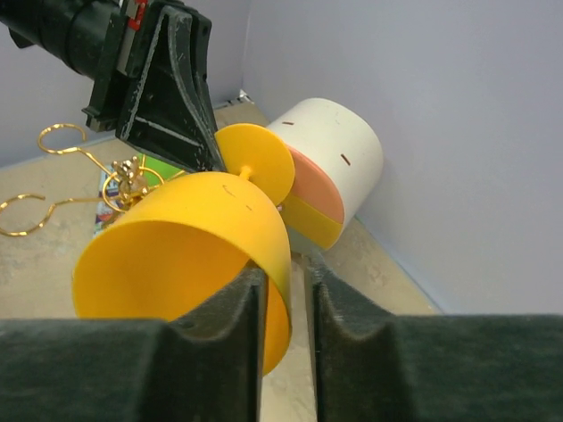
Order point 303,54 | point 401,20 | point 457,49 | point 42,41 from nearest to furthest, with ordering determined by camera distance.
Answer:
1. point 42,41
2. point 457,49
3. point 401,20
4. point 303,54

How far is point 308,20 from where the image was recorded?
0.71 meters

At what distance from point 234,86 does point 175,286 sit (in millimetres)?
912

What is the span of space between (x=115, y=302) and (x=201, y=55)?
18.6cm

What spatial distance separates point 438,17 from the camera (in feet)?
1.69

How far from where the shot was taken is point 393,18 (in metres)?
0.57

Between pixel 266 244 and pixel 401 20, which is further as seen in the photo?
pixel 401 20

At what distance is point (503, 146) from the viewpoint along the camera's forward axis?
50.6 cm

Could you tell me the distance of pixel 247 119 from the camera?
940mm

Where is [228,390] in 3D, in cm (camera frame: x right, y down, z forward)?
(-1.0, 3.6, 6.9)

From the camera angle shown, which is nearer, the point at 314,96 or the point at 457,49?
the point at 457,49

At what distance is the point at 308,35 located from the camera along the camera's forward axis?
0.73 m

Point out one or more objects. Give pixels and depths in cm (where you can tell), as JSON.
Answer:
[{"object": "bowl", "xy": [202, 237]}, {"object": "cream-and-orange cylinder", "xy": [331, 166], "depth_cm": 53.9}]

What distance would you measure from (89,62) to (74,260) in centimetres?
49.7

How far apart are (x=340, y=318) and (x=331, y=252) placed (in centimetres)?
67.7

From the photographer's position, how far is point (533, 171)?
487 mm

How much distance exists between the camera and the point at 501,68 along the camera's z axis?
47.4cm

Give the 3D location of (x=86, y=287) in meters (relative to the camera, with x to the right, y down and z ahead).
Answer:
(-0.078, 0.031, 0.139)
